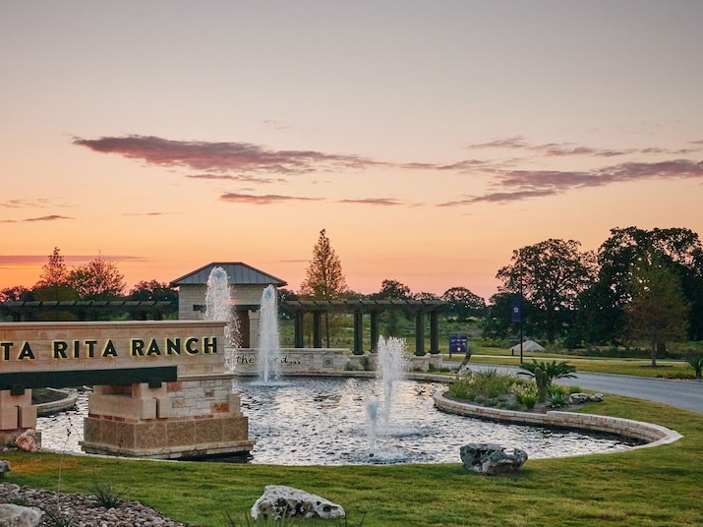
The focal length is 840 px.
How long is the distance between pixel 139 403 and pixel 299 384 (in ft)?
62.4

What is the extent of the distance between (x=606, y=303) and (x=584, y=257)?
425 inches

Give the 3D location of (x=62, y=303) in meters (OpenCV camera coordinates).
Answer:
(-15.25, 2.11, 43.88)

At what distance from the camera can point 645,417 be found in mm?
25509

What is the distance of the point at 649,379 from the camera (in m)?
39.4

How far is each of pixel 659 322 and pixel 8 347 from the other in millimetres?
39488

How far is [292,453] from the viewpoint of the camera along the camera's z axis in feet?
71.7

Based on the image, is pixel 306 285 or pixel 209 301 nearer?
pixel 209 301

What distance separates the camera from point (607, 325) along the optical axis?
67.1m

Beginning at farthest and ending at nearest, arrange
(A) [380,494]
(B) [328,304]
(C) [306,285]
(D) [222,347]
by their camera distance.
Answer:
1. (C) [306,285]
2. (B) [328,304]
3. (D) [222,347]
4. (A) [380,494]

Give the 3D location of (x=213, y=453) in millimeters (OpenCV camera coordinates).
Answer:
(-3635, 5027, 22002)

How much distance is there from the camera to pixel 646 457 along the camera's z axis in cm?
1881

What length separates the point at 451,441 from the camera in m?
23.6

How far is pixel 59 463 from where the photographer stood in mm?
17617

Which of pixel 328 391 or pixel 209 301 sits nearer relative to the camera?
pixel 328 391

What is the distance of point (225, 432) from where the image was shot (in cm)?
2238

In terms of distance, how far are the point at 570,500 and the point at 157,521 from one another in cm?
709

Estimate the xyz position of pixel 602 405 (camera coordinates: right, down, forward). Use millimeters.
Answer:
(8386, 4767, 28368)

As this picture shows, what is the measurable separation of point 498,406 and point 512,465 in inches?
497

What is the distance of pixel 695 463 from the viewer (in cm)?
1802

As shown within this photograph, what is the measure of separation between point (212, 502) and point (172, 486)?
1.91 meters

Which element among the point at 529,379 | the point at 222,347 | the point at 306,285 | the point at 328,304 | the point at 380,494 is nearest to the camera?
the point at 380,494

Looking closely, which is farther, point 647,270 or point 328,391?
point 647,270
